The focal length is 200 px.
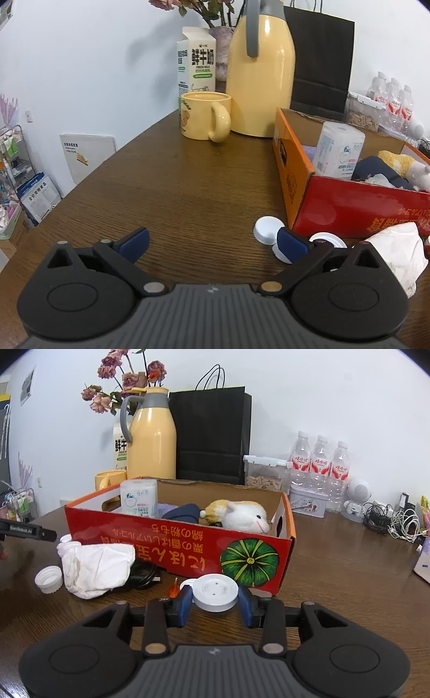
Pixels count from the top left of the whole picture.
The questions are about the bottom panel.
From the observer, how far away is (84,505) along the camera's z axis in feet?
0.936

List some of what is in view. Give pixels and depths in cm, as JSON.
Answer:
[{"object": "red cardboard box", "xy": [188, 541], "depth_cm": 20.7}, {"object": "white round disc", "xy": [215, 592], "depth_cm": 12.9}]

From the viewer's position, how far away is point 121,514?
0.707 feet

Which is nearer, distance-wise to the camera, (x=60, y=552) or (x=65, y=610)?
(x=65, y=610)

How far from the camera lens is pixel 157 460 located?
1.518 feet

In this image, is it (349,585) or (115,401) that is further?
(115,401)

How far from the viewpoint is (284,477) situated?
0.491 meters

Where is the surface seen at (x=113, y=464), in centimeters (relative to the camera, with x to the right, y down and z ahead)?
(-47.8, -36.6, 79.6)

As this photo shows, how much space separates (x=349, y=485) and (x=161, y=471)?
0.546m

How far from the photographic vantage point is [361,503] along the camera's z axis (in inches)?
19.23

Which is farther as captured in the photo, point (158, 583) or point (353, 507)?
point (353, 507)

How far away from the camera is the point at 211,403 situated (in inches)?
18.44

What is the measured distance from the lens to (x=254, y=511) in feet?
0.850

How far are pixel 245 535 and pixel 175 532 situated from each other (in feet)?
0.237

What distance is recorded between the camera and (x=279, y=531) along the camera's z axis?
27.7 centimetres

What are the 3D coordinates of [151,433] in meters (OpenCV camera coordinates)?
(-0.159, -0.271, 0.425)

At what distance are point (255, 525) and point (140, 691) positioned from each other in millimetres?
230

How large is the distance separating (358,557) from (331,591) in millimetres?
146
